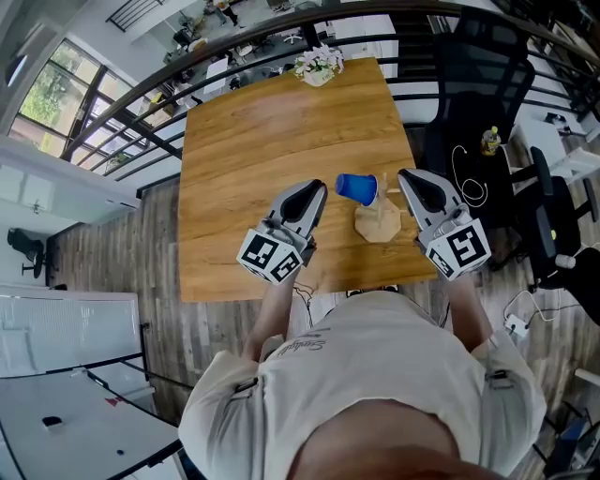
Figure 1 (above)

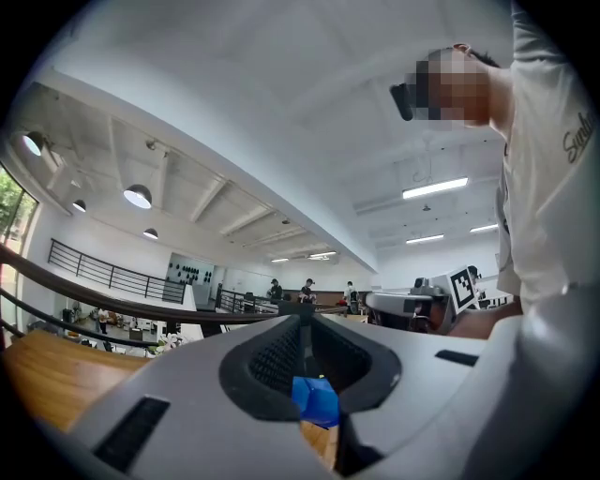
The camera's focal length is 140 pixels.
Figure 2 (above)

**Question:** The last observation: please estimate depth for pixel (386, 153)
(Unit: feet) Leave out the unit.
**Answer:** 7.6

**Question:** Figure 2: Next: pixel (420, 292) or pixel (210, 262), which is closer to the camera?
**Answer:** pixel (420, 292)

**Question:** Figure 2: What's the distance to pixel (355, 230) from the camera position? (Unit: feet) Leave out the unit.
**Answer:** 11.7

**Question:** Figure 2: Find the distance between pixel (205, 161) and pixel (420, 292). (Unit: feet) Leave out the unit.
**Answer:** 5.1

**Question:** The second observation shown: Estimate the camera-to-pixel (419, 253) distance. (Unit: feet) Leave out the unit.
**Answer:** 15.4

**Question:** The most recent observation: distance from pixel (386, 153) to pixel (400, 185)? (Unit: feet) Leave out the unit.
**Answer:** 3.6

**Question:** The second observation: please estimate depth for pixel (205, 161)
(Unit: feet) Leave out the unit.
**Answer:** 3.2

